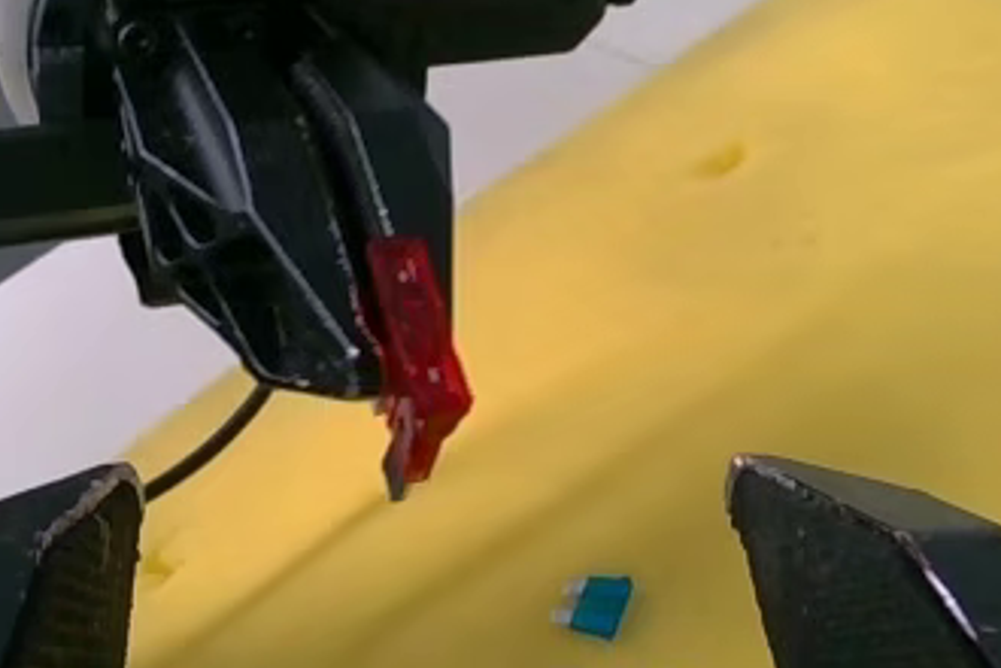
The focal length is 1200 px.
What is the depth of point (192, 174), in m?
0.138
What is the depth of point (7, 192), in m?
0.167
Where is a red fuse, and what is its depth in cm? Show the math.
Position in the image: (407, 359)
Endpoints: (412, 238), (432, 468)
Size in the image = √((432 - 412)² + (468 - 238)²) = 231 px
Real size ≈ 2.2 cm
Distance from the camera = focal length · real size / size in the image = 1200 · 2.2 / 231 = 11.4 cm
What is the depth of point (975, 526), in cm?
7.7
